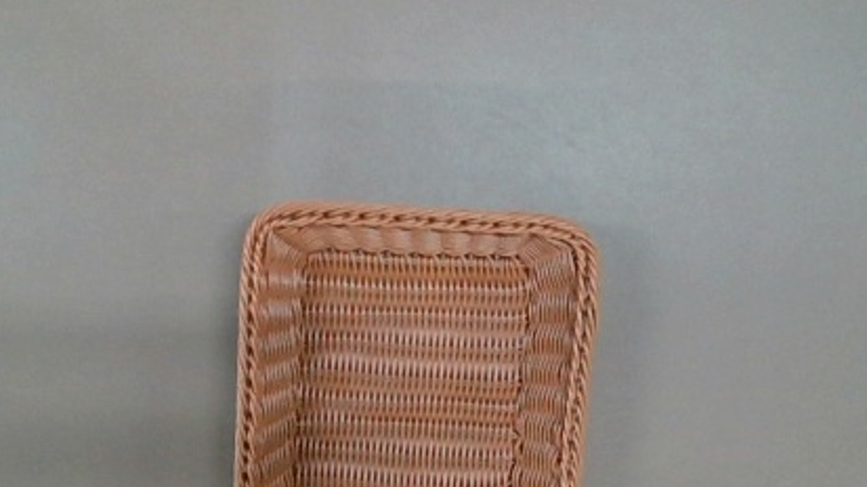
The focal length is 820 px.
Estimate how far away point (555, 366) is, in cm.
58.0
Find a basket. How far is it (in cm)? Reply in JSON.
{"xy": [418, 341], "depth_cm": 61.5}
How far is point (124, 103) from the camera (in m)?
0.592
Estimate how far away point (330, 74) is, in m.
0.590
